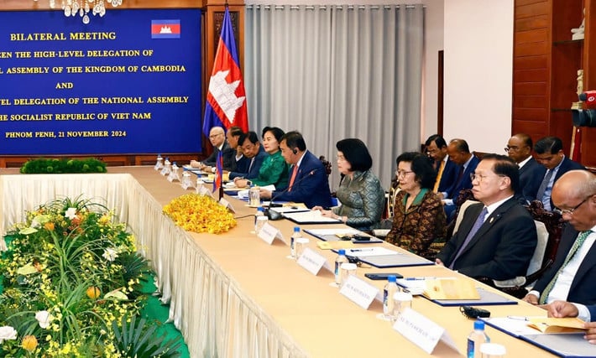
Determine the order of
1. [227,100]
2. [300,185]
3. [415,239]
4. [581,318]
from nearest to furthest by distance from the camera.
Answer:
[581,318], [415,239], [300,185], [227,100]

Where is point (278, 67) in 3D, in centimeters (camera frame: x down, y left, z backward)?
(-140, 25, -1037)

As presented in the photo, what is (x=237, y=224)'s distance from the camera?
4.62 meters

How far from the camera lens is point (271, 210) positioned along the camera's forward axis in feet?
16.1

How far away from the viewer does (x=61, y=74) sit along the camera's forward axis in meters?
9.96

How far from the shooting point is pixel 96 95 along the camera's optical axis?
10.0 m

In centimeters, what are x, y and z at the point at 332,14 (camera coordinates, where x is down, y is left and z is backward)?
(-207, -44, -1038)

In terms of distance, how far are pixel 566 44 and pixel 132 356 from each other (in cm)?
492

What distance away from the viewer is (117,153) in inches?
398

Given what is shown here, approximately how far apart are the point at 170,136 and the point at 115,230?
16.4 feet

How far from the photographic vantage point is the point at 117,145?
33.1 ft

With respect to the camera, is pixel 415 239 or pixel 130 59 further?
pixel 130 59

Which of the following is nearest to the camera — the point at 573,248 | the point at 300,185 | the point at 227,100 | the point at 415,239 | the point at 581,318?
the point at 581,318

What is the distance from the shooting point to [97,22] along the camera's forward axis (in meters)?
9.91

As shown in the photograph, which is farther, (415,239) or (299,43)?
(299,43)

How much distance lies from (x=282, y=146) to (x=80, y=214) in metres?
1.57

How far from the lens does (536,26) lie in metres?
6.66

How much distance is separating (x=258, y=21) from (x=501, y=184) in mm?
7101

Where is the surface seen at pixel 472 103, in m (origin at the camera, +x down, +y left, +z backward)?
(-0.71, -1.63, -7.70)

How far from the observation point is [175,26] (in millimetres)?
9992

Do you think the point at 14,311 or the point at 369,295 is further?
the point at 14,311

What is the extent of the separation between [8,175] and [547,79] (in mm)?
5101

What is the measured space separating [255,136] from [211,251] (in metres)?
4.05
